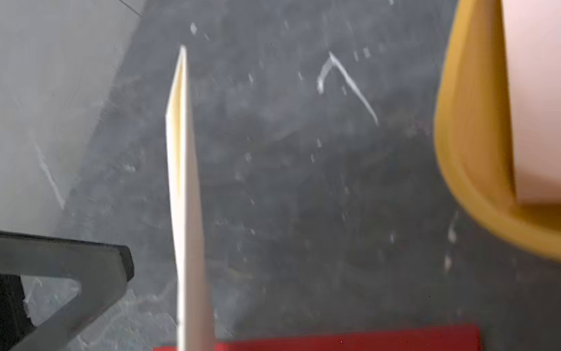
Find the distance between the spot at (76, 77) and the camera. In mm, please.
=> ~608 millimeters
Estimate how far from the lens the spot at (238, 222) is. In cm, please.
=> ~31.8 centimeters
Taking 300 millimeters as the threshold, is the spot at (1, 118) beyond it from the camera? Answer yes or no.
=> yes
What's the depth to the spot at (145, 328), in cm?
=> ~34.3 centimeters
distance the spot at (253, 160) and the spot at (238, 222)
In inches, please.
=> ~1.7 inches
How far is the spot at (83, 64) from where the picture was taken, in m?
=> ~0.612 meters
